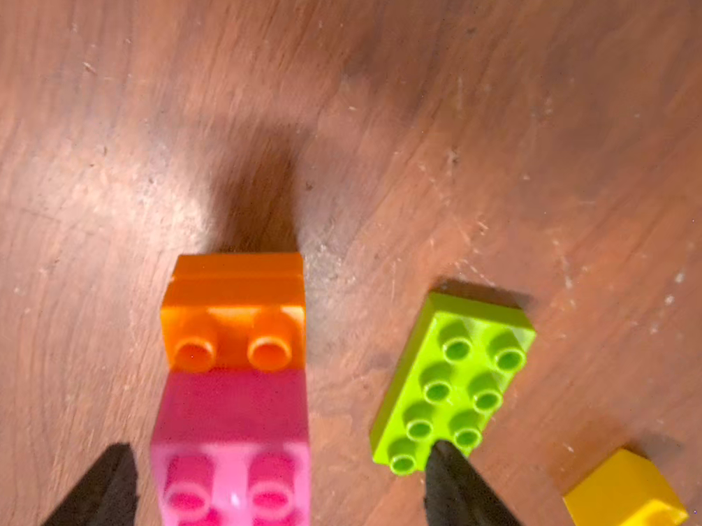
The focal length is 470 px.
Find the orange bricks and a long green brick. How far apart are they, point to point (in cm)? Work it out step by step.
Orange bricks: pixel (232, 312), depth ≈ 10.2 cm
Long green brick: pixel (455, 381), depth ≈ 14.6 cm
Difference across the image ≈ 7.1 cm
Depth difference = 14.6 - 10.2 = 4.4 cm
Distance = √(difference across the image² + depth difference²) = √(7.1² + 4.4²) = 8.4 cm
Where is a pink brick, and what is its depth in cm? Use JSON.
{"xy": [230, 468], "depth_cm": 9.3}
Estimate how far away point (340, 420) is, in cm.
16.9
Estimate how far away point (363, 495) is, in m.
0.186
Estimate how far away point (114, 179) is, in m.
0.132
